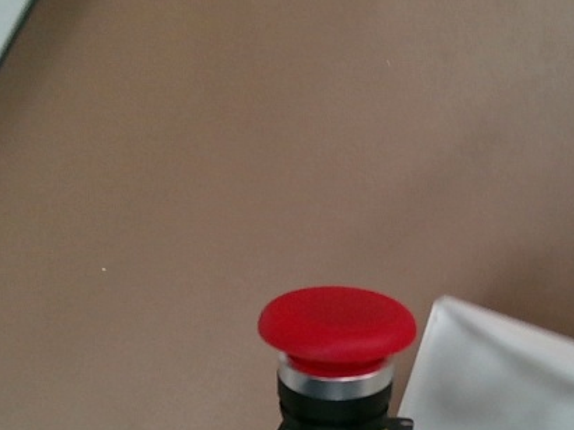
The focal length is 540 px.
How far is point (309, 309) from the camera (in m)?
0.141
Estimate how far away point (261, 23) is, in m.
0.422
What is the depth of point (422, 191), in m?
0.417
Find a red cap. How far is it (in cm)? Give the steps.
Position in the image: (335, 331)
Opposite edges: (260, 332), (415, 332)
Apparent size = 415 − 260 = 155 px
True size ≈ 3.9 cm
Depth = focal length × true size ÷ apparent size = 540 × 3.9 ÷ 155 = 13.6 cm
